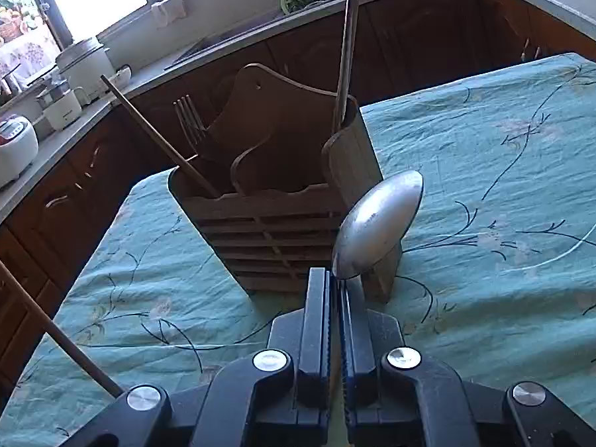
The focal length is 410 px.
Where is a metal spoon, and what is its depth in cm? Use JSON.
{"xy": [377, 222], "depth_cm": 11.0}
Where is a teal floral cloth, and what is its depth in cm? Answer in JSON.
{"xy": [575, 252], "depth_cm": 25.0}
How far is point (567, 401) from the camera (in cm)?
17.2
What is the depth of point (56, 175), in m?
1.11
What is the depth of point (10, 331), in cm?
79.6
